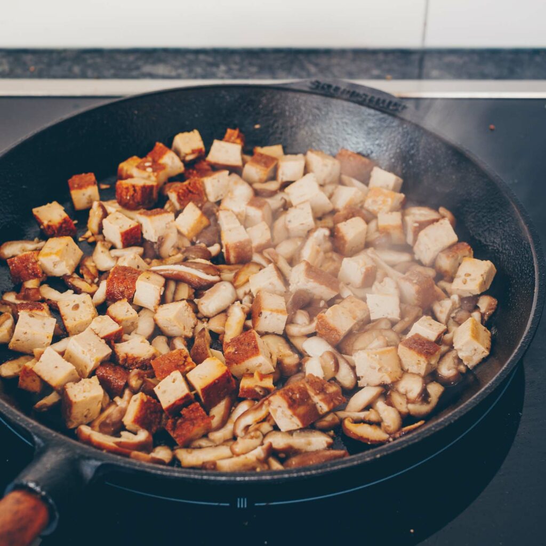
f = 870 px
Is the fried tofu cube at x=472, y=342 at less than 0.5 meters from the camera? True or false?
True
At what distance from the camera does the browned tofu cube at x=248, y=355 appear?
0.396 meters from the camera.
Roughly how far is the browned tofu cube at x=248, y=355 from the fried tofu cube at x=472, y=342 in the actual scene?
Just about 0.103 meters.
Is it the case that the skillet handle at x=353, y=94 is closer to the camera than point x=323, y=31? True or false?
True
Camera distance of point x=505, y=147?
It's about 0.520 meters away.
